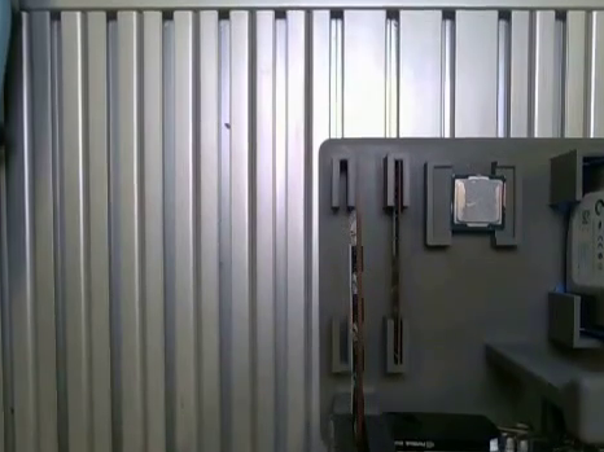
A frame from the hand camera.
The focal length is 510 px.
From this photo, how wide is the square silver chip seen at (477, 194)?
0.033 m
